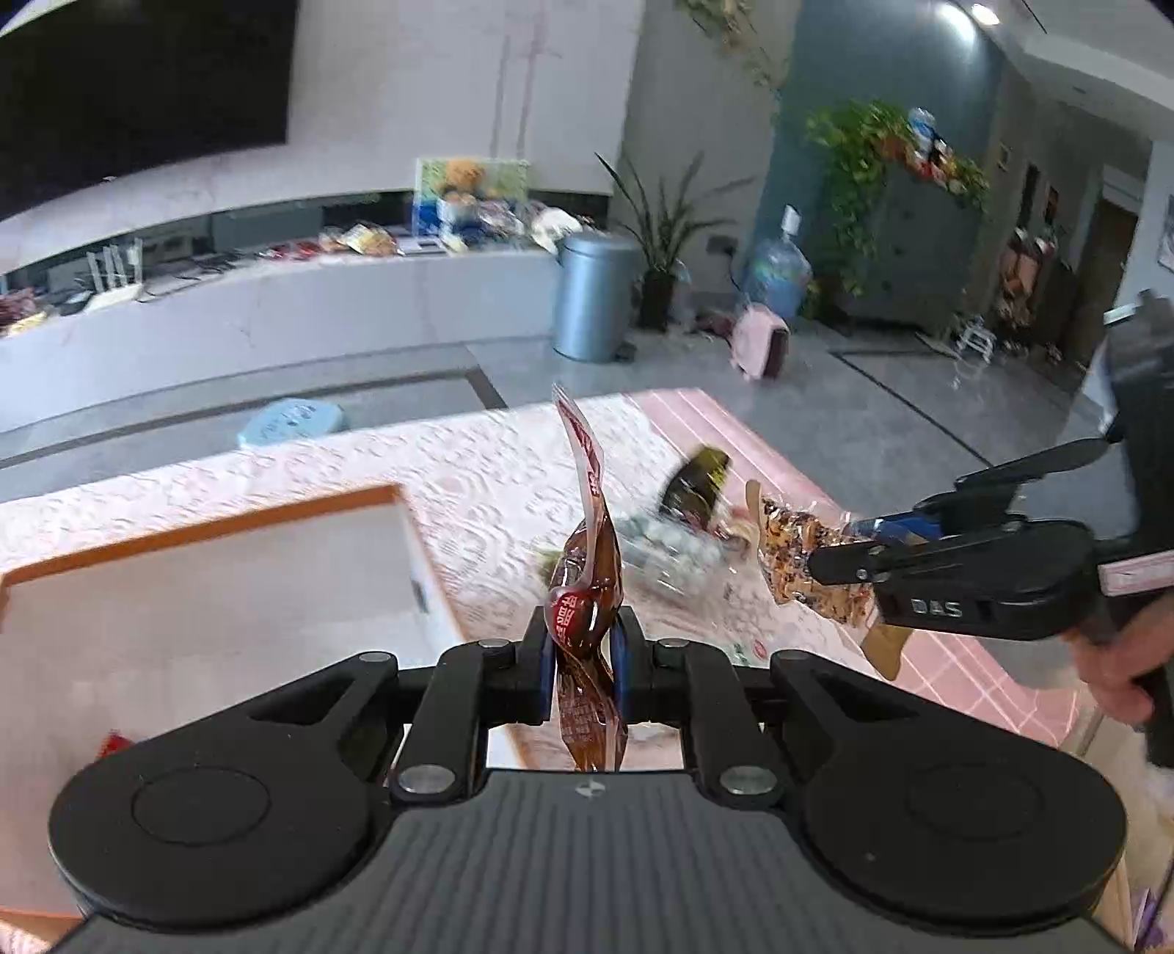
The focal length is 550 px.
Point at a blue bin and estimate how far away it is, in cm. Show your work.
Location: (595, 294)
Edge pixels: (556, 294), (633, 299)
Size in the image = √((633 − 556)² + (299 − 294)²) = 77 px
True size ≈ 24.1 cm
Distance from the camera = focal length × true size / size in the image = 550 × 24.1 / 77 = 172.1 cm
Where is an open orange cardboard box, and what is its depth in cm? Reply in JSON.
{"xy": [221, 525], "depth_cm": 25.8}
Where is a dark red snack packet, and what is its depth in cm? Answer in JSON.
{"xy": [588, 580], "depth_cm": 13.5}
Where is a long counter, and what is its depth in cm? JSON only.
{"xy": [294, 309], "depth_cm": 139.8}
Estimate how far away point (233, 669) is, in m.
0.297
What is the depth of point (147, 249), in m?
1.197
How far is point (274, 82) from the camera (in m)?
1.045
